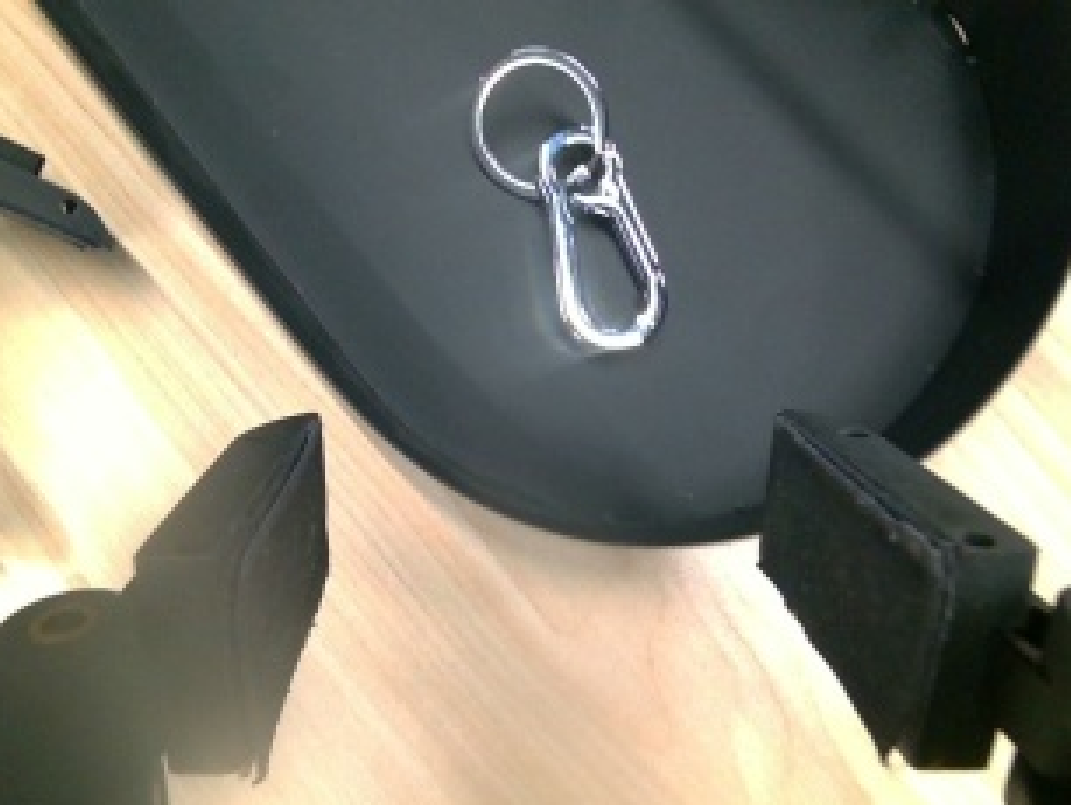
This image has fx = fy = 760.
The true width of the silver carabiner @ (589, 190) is 2.1 centimeters.
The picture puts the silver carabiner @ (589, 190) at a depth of 16.8 centimeters.
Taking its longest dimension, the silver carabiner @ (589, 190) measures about 5.0 centimeters.
